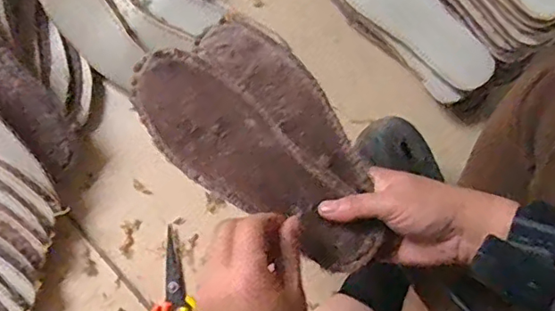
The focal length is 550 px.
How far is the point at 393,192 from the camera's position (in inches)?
16.41

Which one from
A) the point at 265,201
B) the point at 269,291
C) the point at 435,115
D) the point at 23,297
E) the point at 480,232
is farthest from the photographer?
the point at 435,115

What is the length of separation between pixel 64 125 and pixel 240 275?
39.5 cm

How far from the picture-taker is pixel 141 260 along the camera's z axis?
64.9 cm

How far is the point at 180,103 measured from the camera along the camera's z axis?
0.45 metres

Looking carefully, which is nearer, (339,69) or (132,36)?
(132,36)

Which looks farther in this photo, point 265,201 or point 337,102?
point 337,102

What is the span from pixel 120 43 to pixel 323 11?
0.888 feet

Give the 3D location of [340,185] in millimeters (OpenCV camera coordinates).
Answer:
(50, 24, 436)

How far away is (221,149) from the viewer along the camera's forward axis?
0.44 metres

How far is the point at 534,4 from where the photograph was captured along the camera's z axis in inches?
23.15

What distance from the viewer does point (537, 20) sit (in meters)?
0.59

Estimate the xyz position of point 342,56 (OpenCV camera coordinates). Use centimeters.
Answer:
(8.6, -13.2, 72.6)

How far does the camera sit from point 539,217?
0.39 metres

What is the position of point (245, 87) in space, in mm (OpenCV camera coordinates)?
(-26, -56, 452)

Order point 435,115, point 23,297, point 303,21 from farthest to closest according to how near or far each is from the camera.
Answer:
point 303,21, point 435,115, point 23,297

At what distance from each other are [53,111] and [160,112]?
26.0cm

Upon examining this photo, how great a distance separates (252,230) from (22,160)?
0.36 metres

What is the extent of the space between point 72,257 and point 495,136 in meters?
0.49

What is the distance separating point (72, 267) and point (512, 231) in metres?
0.49

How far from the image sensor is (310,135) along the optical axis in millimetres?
440

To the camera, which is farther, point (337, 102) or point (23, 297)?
point (337, 102)

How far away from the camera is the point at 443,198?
410 mm
